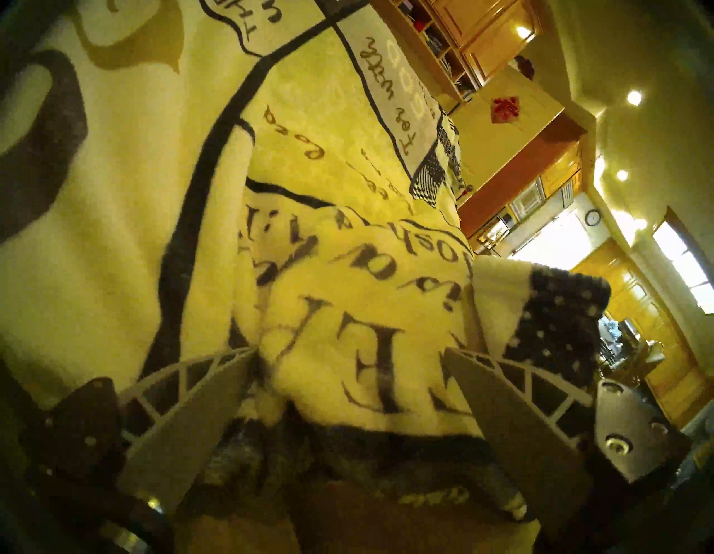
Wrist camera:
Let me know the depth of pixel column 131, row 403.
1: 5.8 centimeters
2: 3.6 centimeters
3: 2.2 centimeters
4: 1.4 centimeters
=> 1: 5.8 centimeters
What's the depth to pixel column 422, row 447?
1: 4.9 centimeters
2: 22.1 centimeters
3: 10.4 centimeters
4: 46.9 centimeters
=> 3: 10.4 centimeters
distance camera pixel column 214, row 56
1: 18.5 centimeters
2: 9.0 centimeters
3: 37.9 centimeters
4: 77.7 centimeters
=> 1: 18.5 centimeters
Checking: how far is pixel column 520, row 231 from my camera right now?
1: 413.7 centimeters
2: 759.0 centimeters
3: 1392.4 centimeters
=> 1: 413.7 centimeters
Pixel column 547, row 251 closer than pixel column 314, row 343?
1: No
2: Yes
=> 1: No
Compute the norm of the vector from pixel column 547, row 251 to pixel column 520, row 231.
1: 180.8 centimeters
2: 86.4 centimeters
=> 2: 86.4 centimeters
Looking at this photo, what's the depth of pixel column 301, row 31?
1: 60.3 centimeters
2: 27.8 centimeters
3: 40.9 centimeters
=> 2: 27.8 centimeters
